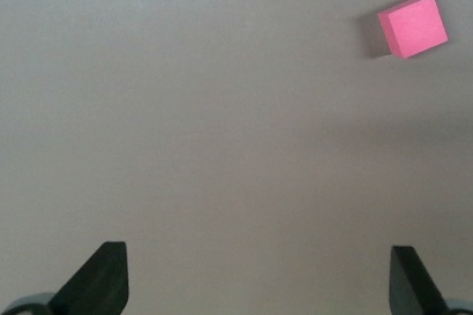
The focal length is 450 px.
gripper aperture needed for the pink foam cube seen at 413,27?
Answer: Something like 0.07 m.
